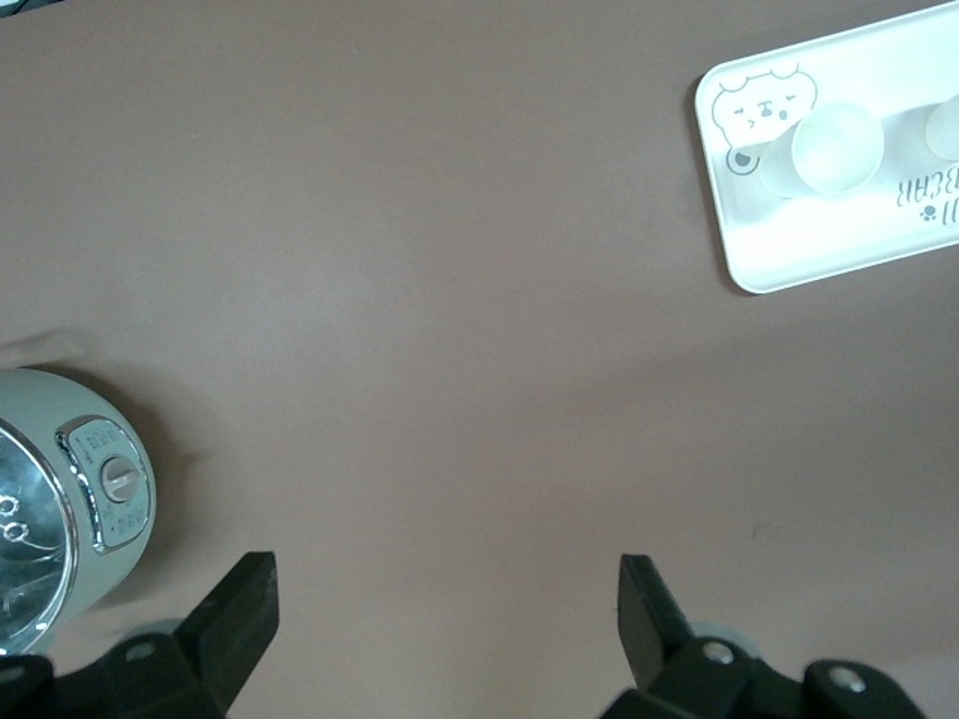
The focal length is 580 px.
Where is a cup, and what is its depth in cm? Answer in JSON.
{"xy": [830, 153], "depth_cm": 49.1}
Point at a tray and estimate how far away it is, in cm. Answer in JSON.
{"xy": [893, 66], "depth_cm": 55.2}
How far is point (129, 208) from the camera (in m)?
0.564
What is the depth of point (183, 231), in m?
0.567
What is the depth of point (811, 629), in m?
0.623
